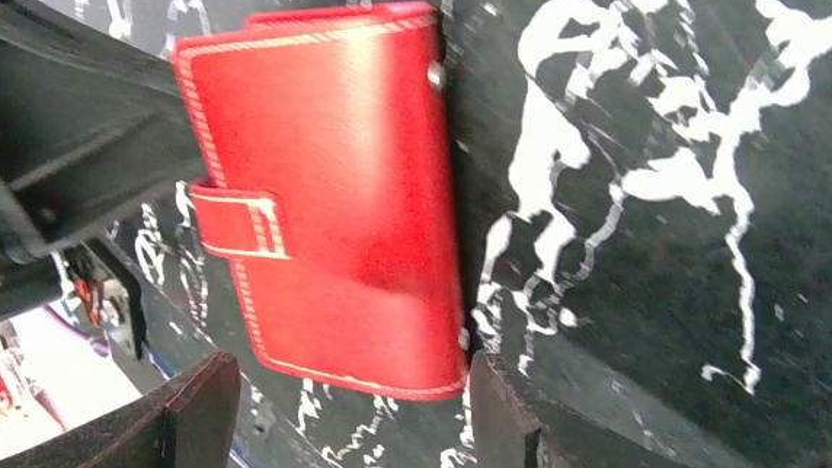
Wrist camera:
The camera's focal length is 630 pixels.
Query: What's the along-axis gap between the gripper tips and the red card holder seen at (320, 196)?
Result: 4.3 centimeters
